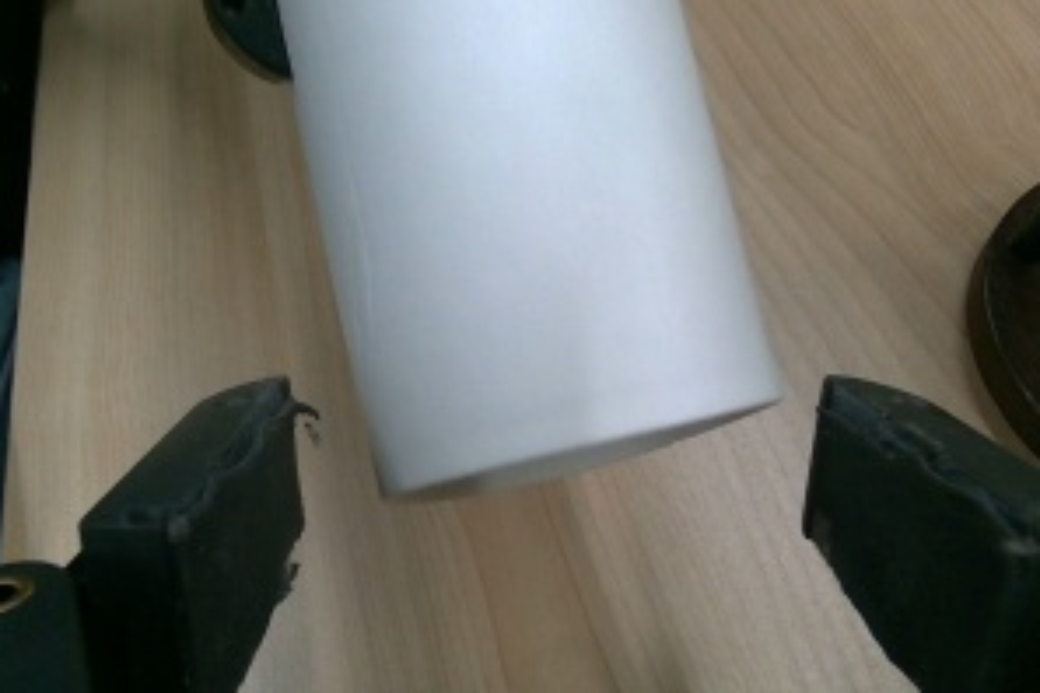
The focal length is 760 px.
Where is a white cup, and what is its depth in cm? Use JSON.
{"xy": [534, 236], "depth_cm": 8.5}
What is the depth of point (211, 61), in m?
0.275
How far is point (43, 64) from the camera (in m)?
0.289
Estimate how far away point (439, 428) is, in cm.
8.7
